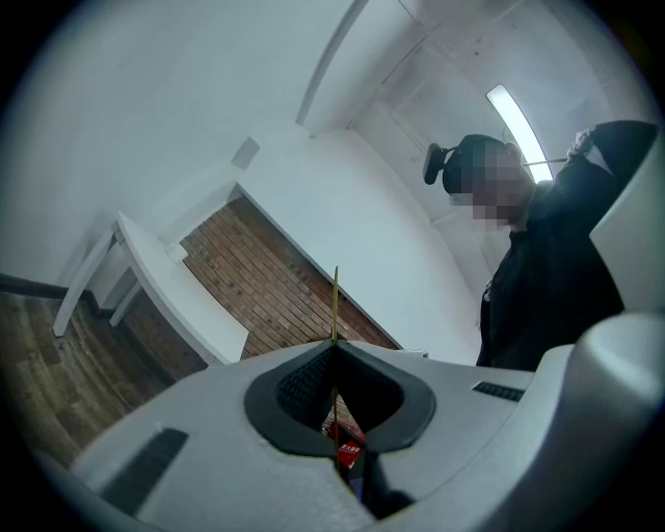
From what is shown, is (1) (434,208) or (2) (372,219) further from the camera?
(1) (434,208)

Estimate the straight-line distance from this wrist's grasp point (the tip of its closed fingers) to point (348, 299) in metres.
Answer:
1.27

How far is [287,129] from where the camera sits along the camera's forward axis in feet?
3.52

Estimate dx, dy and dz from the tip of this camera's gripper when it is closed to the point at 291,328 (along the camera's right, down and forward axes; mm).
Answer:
(-306, 426, 986)

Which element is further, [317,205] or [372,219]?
[372,219]

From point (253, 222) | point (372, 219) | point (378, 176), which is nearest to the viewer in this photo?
point (253, 222)

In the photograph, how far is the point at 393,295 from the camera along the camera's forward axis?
1393 mm

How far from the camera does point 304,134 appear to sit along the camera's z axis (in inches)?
45.60

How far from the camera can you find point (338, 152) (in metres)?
1.50

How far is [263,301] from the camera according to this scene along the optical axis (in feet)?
3.46

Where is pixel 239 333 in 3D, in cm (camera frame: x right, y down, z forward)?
(-59.0, 44.2, 87.6)

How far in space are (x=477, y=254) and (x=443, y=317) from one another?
3.607 ft

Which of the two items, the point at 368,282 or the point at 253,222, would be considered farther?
the point at 368,282

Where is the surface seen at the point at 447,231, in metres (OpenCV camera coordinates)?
(1.675, -0.480, 1.955)

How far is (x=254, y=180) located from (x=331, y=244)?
2.588ft

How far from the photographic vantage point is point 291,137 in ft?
3.58

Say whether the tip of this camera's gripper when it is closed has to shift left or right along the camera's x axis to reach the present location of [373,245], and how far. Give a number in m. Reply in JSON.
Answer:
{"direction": "right", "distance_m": 0.376}

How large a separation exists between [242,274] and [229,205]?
575mm

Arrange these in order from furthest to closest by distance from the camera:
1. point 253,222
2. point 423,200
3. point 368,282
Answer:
1. point 423,200
2. point 368,282
3. point 253,222

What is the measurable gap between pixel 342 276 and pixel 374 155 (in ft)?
5.58

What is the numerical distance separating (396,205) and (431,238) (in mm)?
731

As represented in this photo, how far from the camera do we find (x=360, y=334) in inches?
52.13

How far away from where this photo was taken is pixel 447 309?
5.911 feet

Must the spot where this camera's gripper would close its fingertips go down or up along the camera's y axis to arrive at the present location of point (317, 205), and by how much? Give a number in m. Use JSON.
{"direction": "up", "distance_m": 0.538}

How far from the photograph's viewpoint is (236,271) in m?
1.01

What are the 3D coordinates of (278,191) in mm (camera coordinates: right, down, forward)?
(-407, -561, 1118)

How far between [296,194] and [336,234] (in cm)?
45.0
